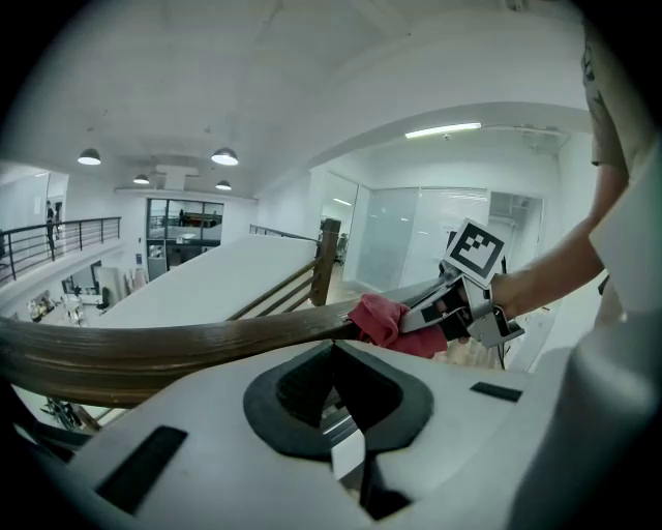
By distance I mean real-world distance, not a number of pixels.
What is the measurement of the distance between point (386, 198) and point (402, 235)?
1.00 metres

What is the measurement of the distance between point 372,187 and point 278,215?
2.56 metres

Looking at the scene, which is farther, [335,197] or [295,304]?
[335,197]

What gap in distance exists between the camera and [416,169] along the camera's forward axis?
9.098 ft

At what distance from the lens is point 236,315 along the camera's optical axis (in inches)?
59.92

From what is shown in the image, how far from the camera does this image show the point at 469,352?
62.89 inches

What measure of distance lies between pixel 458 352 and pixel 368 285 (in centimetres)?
246.9

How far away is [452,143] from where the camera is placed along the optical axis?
2.11 meters

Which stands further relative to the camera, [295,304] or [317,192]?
[317,192]

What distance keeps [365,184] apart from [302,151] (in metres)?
1.76

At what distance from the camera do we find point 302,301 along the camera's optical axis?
201.0 centimetres

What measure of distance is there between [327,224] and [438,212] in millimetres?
2178

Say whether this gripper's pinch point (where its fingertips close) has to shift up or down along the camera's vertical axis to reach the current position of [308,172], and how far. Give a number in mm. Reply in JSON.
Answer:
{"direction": "up", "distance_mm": 1806}

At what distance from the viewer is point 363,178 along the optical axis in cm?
340.8

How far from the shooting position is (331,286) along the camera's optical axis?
3491 mm

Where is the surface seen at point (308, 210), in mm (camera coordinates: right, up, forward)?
(-466, 1023, 2856)

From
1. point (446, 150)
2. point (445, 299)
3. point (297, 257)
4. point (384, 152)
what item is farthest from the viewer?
point (384, 152)

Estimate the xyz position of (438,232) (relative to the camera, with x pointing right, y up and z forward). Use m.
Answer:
(1.942, 0.600, 2.567)

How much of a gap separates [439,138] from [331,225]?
299.5 centimetres

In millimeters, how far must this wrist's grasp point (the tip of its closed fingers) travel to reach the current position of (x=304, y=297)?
1994

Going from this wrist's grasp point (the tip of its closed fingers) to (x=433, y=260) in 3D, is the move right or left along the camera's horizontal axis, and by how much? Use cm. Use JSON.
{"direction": "right", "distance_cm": 187.1}

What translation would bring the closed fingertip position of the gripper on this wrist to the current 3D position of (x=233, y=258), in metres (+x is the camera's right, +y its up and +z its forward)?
(-1.029, 0.118, 1.330)

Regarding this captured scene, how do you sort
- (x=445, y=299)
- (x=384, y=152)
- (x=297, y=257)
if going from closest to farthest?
(x=445, y=299) < (x=297, y=257) < (x=384, y=152)

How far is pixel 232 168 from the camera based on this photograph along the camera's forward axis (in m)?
4.75

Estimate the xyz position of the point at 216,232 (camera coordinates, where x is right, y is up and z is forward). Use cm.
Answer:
(-526.3, 145.7, 604.6)

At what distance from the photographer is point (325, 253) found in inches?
77.24
